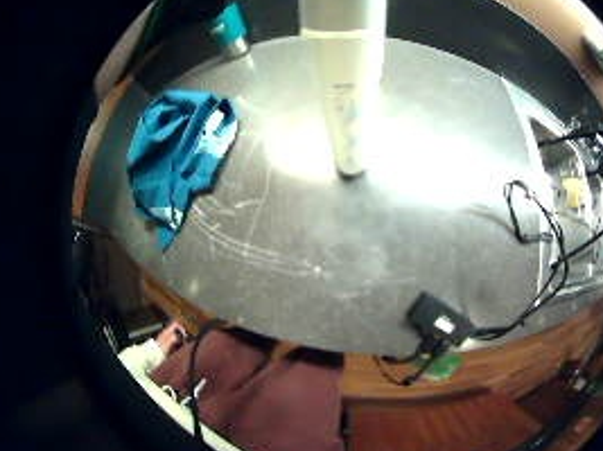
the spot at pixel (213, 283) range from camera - 9.6 inches
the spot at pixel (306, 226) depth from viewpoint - 8.5 inches
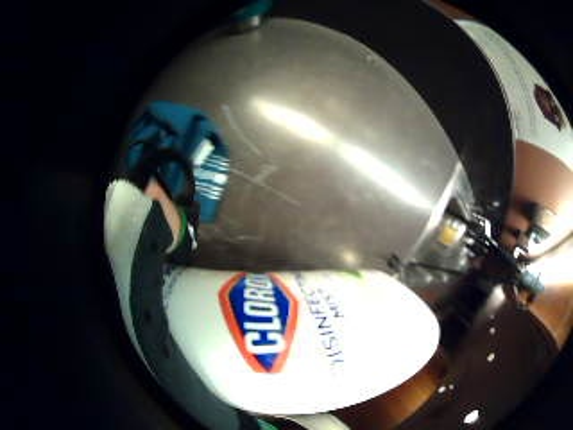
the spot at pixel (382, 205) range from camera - 11.8 inches
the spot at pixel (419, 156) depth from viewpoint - 11.3 inches
